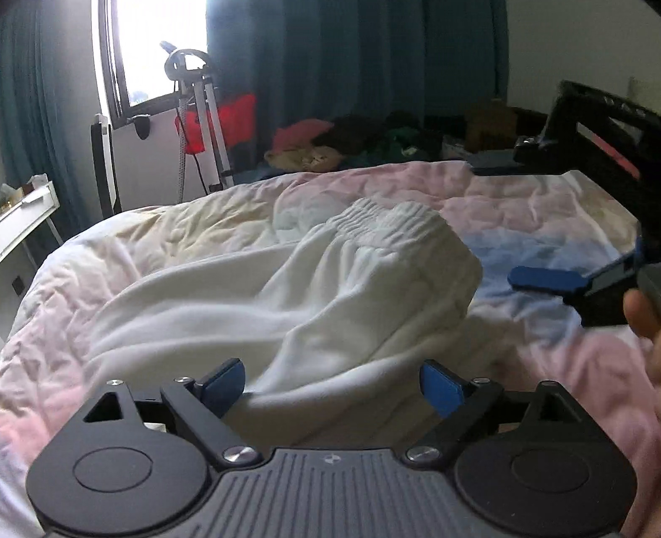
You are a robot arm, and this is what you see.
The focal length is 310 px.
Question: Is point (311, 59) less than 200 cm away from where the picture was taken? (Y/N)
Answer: Y

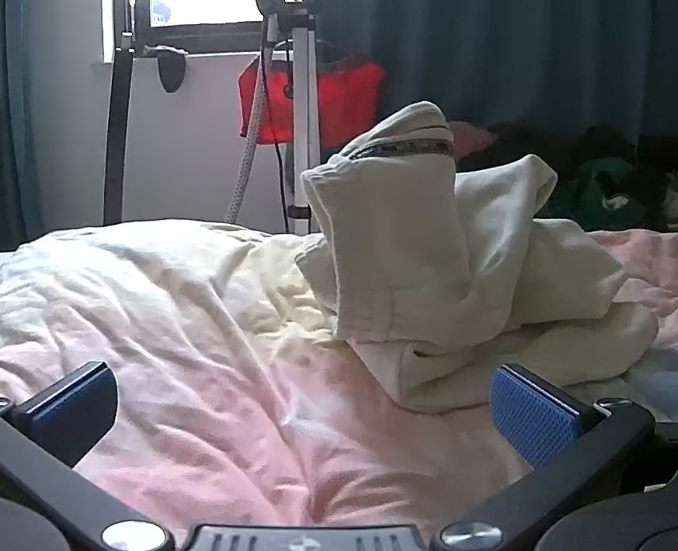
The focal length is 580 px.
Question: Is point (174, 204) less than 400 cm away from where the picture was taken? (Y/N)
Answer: Y

